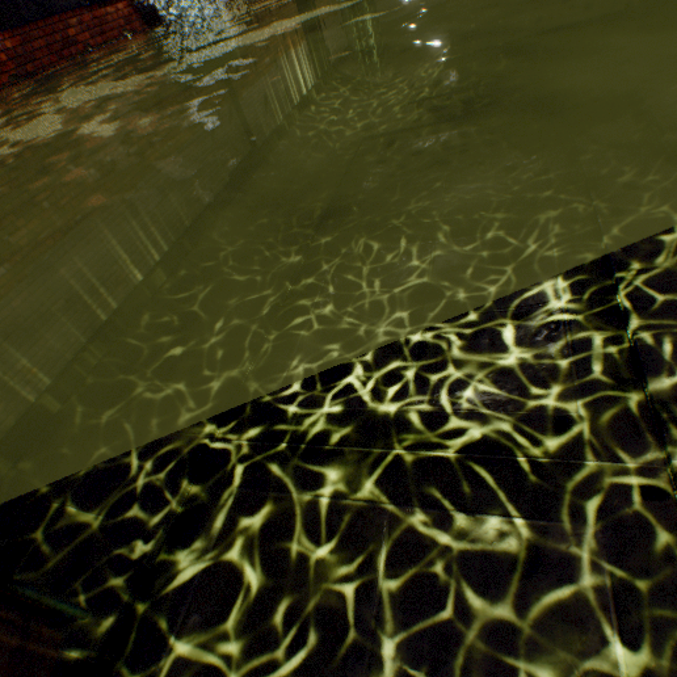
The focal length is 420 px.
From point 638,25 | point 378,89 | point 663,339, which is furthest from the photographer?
point 378,89

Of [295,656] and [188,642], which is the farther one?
[188,642]

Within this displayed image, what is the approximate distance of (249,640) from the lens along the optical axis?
3.80 m

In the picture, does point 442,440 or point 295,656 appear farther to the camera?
point 442,440

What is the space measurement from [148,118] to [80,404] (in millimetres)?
5417

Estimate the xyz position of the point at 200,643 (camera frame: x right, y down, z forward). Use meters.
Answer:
(-1.32, 2.92, 3.86)

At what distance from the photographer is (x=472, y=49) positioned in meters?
12.2

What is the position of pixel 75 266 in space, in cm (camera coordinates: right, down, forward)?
(-399, -107, 646)

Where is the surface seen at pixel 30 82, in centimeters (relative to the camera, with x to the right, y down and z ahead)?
(-426, -354, 604)

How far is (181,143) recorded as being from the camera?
8.80 meters

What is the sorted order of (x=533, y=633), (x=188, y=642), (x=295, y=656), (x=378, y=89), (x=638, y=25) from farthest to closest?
(x=378, y=89), (x=638, y=25), (x=188, y=642), (x=295, y=656), (x=533, y=633)

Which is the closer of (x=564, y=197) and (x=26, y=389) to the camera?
(x=26, y=389)

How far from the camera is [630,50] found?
10.2 metres

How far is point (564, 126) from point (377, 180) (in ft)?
13.7

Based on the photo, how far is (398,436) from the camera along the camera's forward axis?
4.78m

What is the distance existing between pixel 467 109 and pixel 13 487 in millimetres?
12516

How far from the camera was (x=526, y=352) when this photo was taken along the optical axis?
17.5 feet

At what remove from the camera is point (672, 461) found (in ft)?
12.0

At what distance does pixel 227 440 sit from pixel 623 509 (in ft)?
14.4

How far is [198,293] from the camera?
25.4 feet

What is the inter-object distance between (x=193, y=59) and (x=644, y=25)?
35.3ft

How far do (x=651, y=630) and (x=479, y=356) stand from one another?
3237 millimetres

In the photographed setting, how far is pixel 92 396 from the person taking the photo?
19.8 ft
